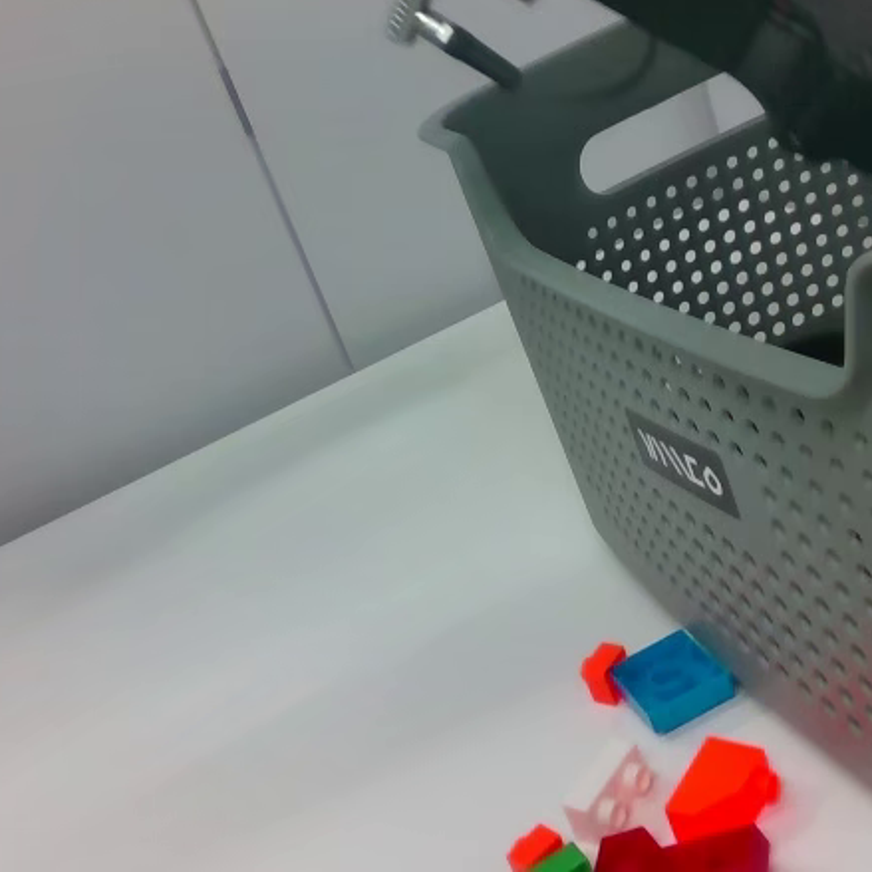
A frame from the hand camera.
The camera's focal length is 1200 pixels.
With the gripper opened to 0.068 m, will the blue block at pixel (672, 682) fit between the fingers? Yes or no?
Yes.

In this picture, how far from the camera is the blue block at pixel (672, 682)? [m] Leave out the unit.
0.414

